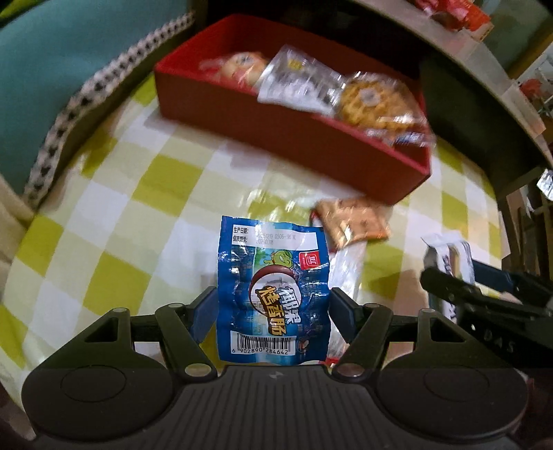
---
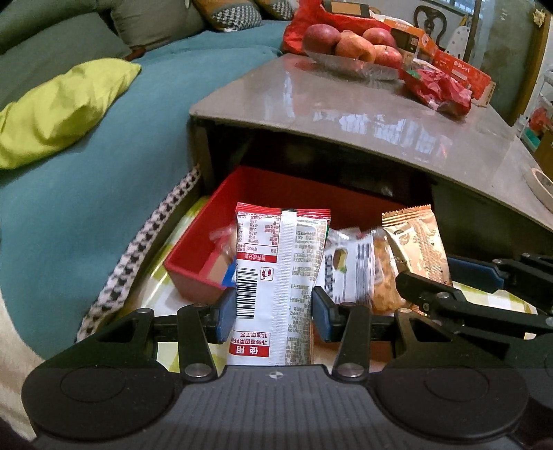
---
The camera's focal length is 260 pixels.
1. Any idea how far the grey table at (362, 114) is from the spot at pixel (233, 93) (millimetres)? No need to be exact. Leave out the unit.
193
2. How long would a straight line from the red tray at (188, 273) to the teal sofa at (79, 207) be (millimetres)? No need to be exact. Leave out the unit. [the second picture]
134
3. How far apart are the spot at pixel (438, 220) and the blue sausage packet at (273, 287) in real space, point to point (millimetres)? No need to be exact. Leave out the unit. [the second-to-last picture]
255
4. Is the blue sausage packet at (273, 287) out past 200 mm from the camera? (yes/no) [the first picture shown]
No
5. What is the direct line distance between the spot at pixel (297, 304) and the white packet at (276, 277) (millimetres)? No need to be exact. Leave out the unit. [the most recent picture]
21
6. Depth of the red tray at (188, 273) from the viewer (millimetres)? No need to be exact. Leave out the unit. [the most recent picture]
243
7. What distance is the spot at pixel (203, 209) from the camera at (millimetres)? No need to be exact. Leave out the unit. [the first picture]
235
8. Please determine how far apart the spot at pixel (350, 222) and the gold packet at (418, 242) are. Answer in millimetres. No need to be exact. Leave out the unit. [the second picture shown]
202
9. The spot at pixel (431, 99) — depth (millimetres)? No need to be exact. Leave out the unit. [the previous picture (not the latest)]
297
